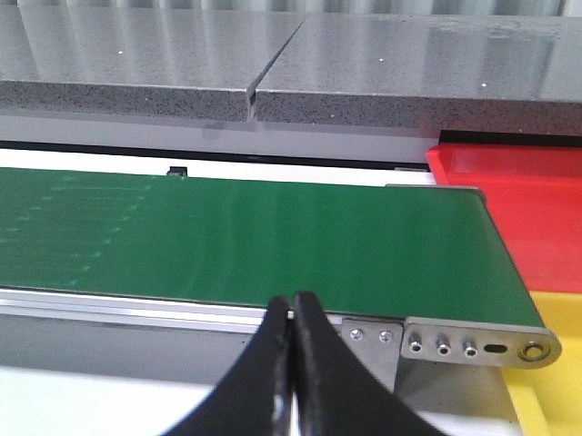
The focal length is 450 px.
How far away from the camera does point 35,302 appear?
0.271 meters

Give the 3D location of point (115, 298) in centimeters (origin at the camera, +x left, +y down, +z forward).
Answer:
(10.1, 5.3, 26.3)

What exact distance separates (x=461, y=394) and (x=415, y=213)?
0.125 m

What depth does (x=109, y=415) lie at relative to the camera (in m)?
0.276

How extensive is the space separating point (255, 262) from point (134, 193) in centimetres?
13.5

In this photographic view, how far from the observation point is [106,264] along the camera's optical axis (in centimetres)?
28.7

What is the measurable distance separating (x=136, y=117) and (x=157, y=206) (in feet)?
0.850

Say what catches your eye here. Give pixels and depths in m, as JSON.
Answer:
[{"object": "yellow plastic tray", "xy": [554, 391], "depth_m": 0.289}, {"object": "red plastic tray", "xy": [518, 201], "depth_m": 0.485}]

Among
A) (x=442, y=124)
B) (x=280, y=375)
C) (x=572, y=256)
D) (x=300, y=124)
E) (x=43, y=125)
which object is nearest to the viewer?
(x=280, y=375)

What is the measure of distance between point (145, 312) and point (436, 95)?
15.07 inches

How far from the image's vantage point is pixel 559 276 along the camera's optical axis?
1.245 feet

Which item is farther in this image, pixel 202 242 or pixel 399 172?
pixel 399 172

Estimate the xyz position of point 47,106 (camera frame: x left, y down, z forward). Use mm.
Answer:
(299, -126, 562)

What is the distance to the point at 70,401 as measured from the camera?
28.5 cm

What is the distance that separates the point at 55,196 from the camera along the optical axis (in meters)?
0.359

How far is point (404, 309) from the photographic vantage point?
251mm

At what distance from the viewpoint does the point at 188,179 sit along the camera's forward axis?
0.383 m

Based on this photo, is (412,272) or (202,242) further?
(202,242)
